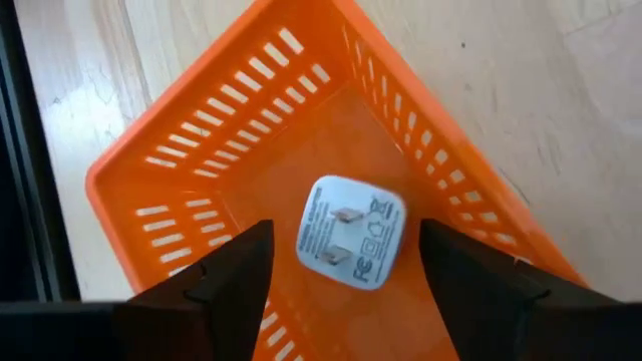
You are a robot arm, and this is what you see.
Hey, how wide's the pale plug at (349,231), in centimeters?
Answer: 3.2 centimeters
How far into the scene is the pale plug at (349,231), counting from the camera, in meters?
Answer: 0.106 meters
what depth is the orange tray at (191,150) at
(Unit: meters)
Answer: 0.134 meters
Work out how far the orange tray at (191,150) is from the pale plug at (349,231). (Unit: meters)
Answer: 0.074 meters
